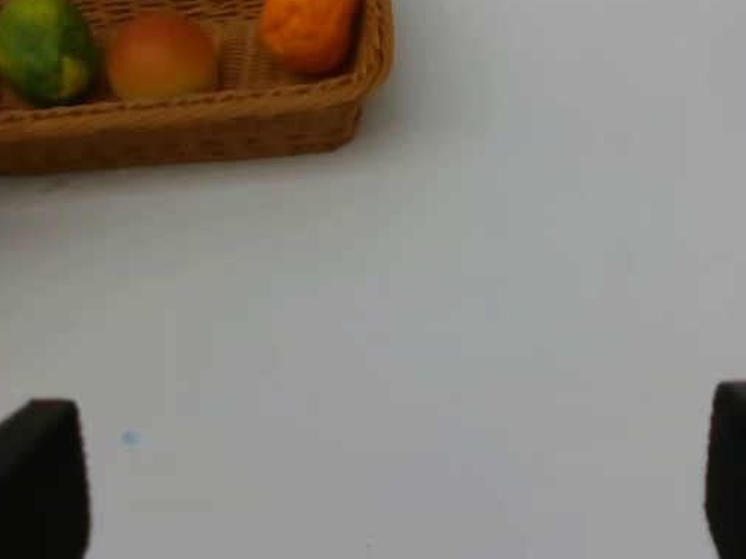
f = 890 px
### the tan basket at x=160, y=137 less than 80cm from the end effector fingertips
yes

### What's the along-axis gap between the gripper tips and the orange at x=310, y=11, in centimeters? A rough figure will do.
43cm

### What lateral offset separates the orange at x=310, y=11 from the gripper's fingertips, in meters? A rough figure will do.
left: 0.03m

